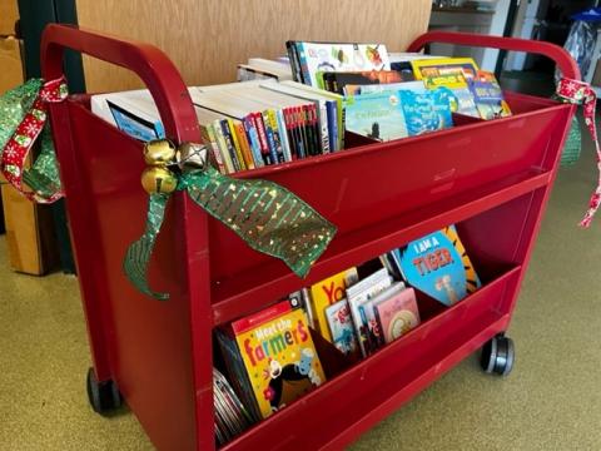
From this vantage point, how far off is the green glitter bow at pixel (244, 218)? 1.23 meters
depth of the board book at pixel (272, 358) 1.68 meters
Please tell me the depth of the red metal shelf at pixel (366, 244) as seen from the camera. 1.51 meters
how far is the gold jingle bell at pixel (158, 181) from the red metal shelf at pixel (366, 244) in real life 0.49 meters
